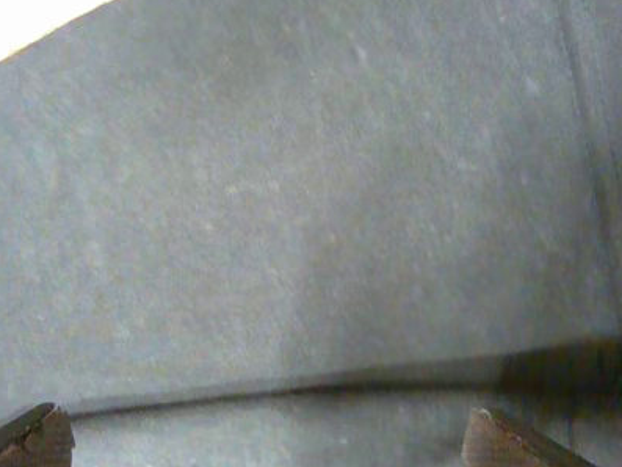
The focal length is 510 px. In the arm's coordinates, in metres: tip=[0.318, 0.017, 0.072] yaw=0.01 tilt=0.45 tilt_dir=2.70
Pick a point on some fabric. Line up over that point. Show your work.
Fabric: at (331, 177)
Going straight down, the gripper lands at: (365, 301)
Offset right in the image: about -0.014 m
Offset up in the image: about 0.039 m
Image right, in the arm's axes = (cos(yaw), sin(yaw)) = (cos(0.01), sin(0.01)) = (1.000, 0.010)
Image up, in the arm's axes = (-sin(yaw), cos(yaw)) = (-0.010, 1.000)
Move = offset right * image right + offset up * image up = -0.014 * (1.000, 0.010) + 0.039 * (-0.010, 1.000) = (-0.014, 0.039) m
Target = tip + move = (0.318, 0.017) + (-0.014, 0.039) = (0.304, 0.056) m
Length of the move = sqrt((-0.014)^2 + 0.039^2) = 0.041 m
Lined up before the move (within 0.02 m)? 0.041 >= 0.02, so no
